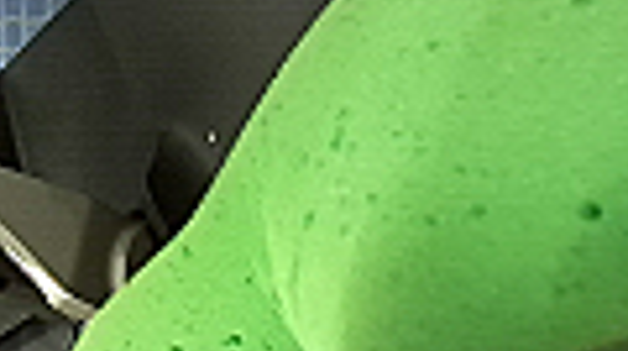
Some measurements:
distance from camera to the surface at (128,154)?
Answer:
39.4 cm
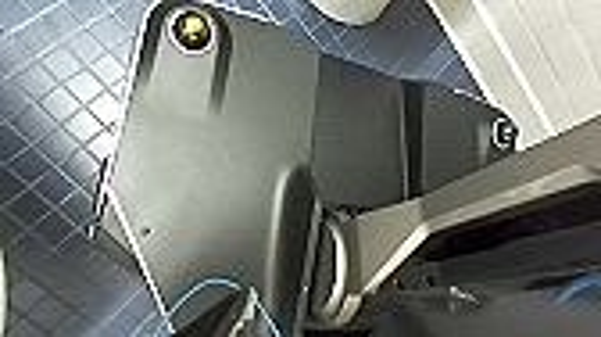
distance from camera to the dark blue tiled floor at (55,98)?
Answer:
58.4 cm
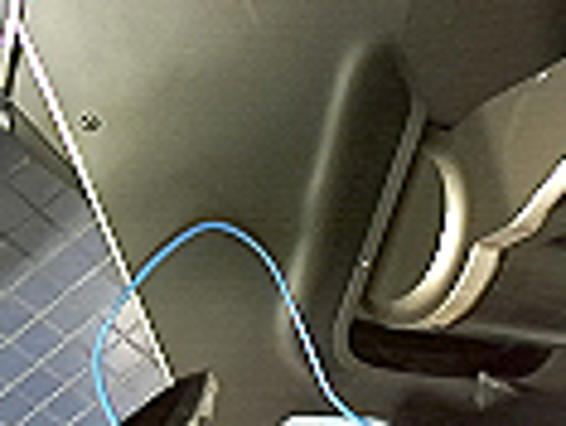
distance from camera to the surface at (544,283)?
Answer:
24.3 cm
